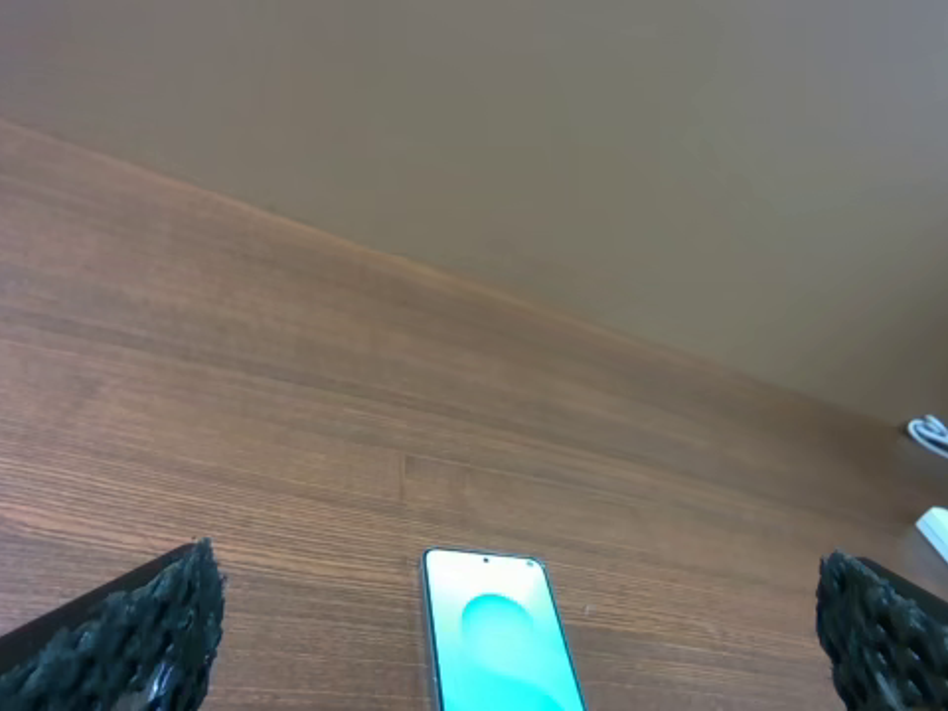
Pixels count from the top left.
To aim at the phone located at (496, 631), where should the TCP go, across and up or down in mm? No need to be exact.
17 millimeters left, 177 millimeters down

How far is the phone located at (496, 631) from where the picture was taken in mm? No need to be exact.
302 millimeters

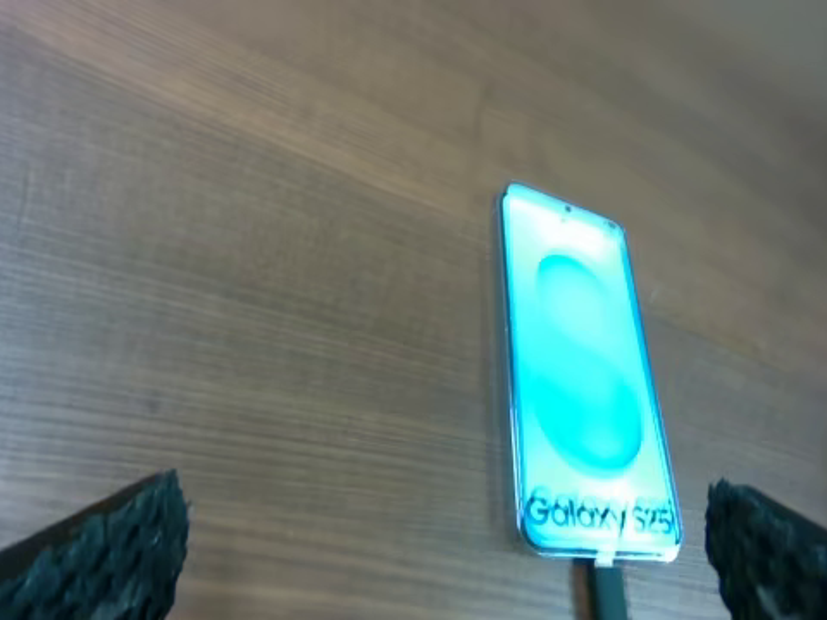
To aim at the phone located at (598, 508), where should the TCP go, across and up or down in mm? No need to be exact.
49 millimeters right, 74 millimeters down

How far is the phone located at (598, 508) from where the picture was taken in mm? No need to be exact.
193 millimeters

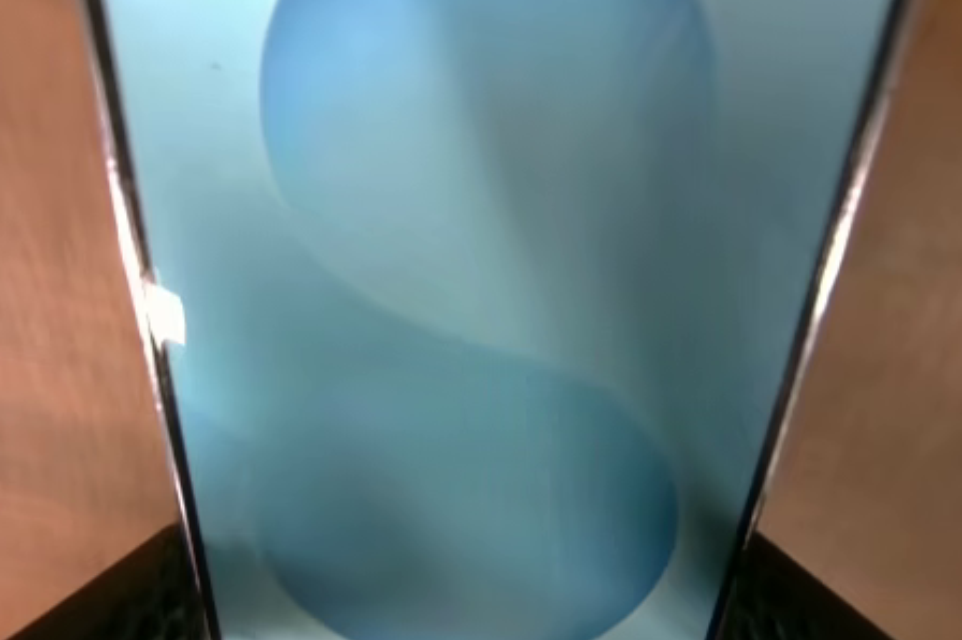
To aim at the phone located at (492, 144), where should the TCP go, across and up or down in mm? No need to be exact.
3 millimeters right, 60 millimeters up

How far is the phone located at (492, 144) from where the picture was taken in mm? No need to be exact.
58 millimeters

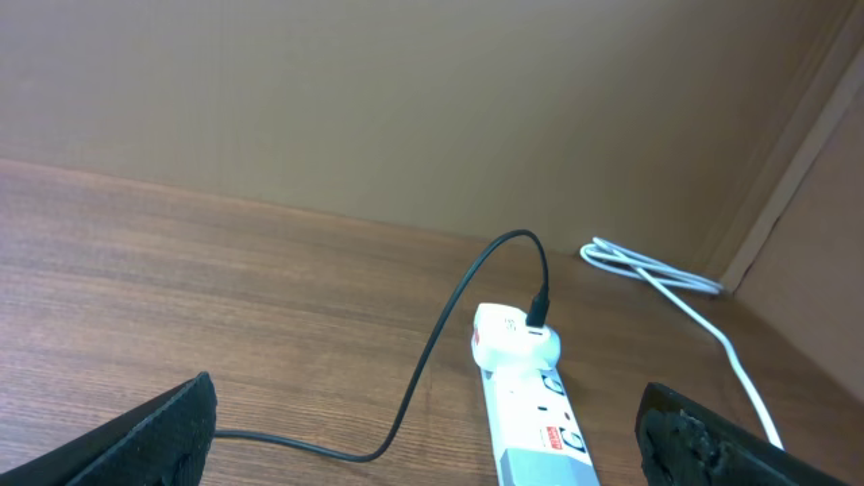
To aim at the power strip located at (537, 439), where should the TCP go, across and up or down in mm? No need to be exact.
73 millimeters right, 173 millimeters down

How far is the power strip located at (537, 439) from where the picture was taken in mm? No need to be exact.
294 millimeters

